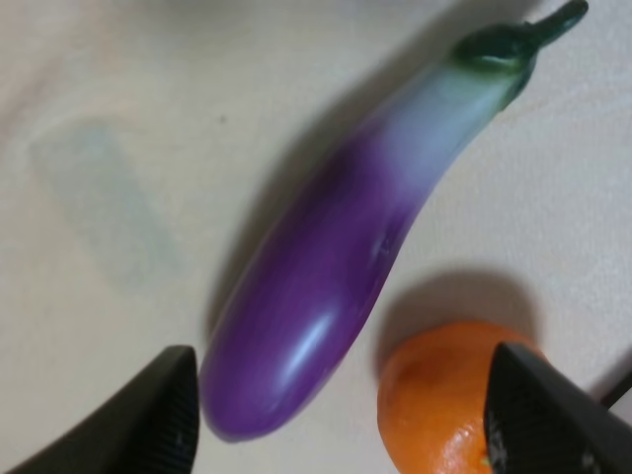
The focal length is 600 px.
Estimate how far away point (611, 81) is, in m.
0.192
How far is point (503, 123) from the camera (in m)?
0.197
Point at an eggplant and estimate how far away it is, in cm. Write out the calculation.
Location: (340, 242)
Endpoints: (212, 428), (497, 24)
Size in pixels = √((497 − 212)² + (428 − 24)²) = 494 px
True size ≈ 14.8 cm
Distance from the camera = focal length × true size / size in pixels = 600 × 14.8 / 494 = 18.0 cm
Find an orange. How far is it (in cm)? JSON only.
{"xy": [449, 400], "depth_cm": 19.9}
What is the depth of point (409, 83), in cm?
17.6
